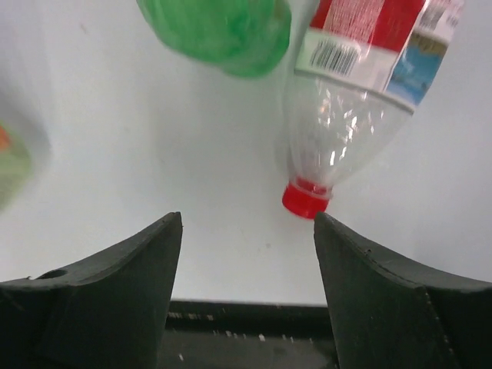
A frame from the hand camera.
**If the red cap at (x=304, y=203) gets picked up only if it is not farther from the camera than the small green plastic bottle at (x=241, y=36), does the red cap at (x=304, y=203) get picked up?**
No

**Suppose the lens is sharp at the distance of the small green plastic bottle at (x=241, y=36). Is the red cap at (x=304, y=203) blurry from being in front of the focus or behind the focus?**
Behind the focus

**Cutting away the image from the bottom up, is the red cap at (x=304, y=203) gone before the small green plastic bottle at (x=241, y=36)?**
Yes

